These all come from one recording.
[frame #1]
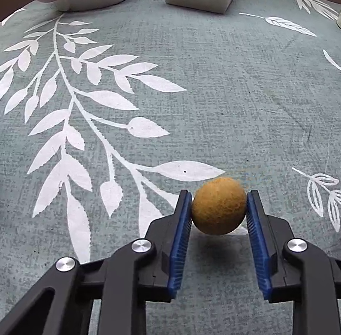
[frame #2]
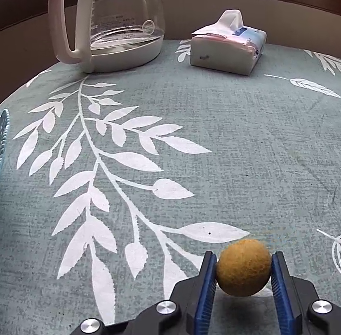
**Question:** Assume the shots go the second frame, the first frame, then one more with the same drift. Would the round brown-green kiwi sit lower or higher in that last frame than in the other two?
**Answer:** higher

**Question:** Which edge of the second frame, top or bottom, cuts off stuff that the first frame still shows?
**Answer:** bottom

